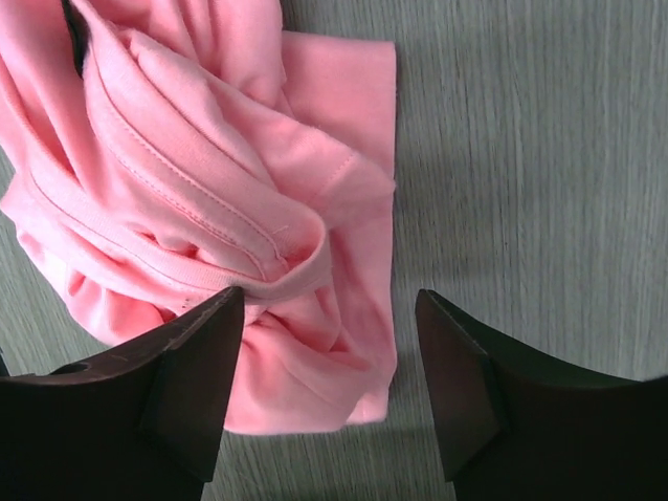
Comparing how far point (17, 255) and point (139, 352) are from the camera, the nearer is point (139, 352).
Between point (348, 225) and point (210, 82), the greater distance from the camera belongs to point (348, 225).
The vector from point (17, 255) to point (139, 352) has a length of 0.17 metres.
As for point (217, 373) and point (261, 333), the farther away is point (261, 333).
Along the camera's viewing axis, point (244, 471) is 0.24 metres out.
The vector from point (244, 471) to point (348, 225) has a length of 0.16 metres.
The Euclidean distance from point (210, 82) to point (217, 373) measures 0.09 metres.
